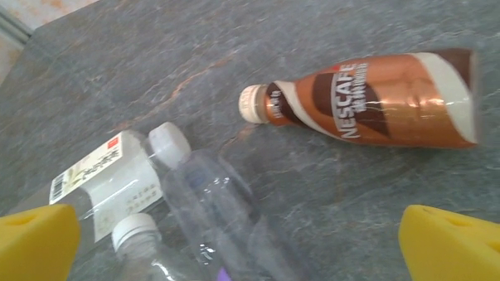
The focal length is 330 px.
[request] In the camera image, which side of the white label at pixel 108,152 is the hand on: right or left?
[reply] right
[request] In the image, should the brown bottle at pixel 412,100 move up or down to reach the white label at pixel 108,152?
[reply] down
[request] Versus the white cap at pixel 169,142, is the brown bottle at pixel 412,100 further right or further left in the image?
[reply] right
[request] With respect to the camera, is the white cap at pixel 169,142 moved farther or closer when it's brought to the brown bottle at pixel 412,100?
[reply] closer
